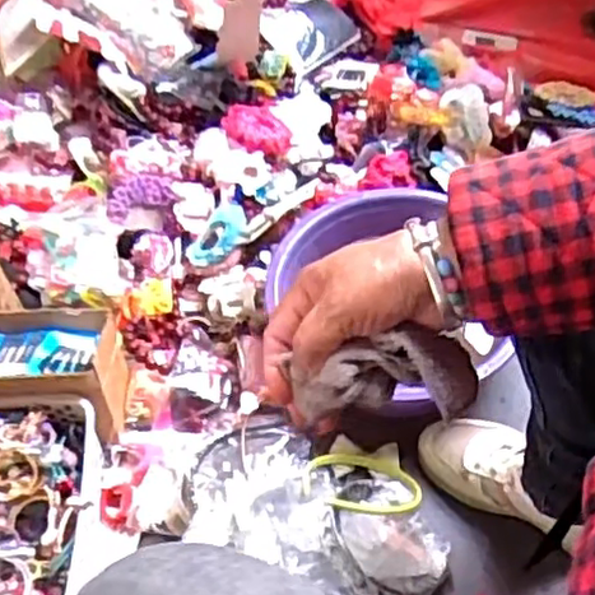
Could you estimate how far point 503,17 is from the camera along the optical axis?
1315 mm

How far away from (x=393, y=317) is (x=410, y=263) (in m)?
0.031

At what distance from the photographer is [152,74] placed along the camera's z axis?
47.49 inches

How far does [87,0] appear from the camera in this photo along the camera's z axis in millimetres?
1312

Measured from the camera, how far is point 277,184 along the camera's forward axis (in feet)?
3.597

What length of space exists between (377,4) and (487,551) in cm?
90.7

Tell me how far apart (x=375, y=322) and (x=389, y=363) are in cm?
2.9

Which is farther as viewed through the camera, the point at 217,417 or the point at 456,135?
the point at 456,135

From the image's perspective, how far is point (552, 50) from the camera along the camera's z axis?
1.268 meters

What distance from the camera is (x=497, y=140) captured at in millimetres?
1046

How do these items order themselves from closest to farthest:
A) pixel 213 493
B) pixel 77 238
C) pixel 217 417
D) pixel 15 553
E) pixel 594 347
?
pixel 594 347 < pixel 15 553 < pixel 213 493 < pixel 217 417 < pixel 77 238

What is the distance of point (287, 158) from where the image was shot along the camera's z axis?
112.2cm

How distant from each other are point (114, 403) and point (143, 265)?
0.208 meters

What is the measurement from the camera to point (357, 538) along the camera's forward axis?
0.744m

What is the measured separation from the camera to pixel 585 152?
41.5 centimetres

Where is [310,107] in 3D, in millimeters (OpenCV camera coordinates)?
(22, -269, 1197)

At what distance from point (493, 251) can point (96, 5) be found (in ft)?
3.463

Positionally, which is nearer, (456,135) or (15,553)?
(15,553)

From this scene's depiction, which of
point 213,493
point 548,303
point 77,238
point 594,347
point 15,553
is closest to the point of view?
point 548,303

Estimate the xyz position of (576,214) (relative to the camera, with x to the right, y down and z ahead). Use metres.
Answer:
(0.140, -0.041, 0.399)

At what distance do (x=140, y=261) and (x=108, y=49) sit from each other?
1.205 feet

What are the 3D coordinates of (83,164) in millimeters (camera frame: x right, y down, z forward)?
(-290, -179, 1176)

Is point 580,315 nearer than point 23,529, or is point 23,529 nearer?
point 580,315
